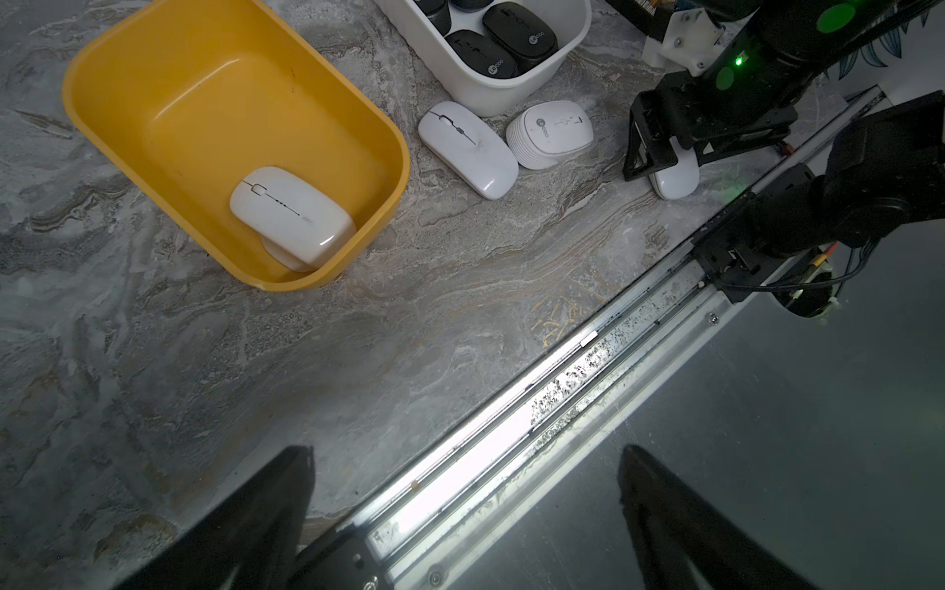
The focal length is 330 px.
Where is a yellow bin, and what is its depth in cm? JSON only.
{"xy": [202, 95], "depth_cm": 31.8}
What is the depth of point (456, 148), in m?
0.325
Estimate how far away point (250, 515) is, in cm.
7.2
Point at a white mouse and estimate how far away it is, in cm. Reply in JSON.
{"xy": [457, 133], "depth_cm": 32.6}
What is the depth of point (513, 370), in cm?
31.3
